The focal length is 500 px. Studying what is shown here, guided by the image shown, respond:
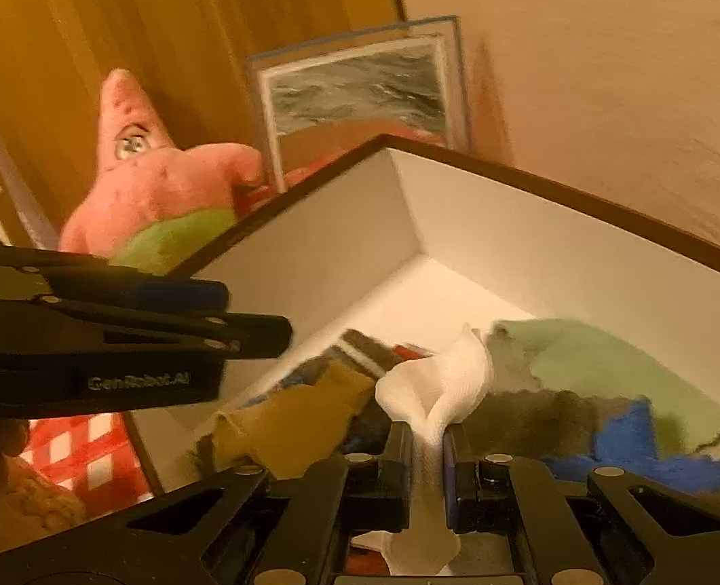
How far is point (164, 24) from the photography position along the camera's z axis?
0.478m

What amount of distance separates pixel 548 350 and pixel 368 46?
1.010 feet

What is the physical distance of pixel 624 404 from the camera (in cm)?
20.1

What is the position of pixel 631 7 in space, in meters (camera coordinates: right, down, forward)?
(0.140, -0.157, 0.213)

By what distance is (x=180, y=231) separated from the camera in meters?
0.459

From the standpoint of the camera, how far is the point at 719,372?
211 millimetres

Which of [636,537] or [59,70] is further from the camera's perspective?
[59,70]

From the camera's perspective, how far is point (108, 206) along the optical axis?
1.456 ft

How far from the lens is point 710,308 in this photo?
0.196m

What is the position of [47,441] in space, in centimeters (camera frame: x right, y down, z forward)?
(-30.8, 13.7, 41.0)

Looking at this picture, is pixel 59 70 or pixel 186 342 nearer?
pixel 186 342

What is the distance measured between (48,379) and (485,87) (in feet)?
1.425

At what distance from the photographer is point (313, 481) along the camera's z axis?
0.278 feet

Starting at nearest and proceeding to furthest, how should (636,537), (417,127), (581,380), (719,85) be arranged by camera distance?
1. (636,537)
2. (719,85)
3. (581,380)
4. (417,127)

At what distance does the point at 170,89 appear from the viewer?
20.62 inches

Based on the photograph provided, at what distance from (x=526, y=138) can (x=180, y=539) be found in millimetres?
418

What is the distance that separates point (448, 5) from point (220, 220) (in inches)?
11.97

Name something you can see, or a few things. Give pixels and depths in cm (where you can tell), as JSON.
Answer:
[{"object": "blue cloth", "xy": [632, 427], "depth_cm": 19.0}, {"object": "tan sock", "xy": [300, 422], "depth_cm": 27.9}, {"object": "pink star plush", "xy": [164, 198], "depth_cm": 44.9}, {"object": "green cloth", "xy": [604, 360], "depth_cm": 25.9}, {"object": "white sock", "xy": [436, 387]}]
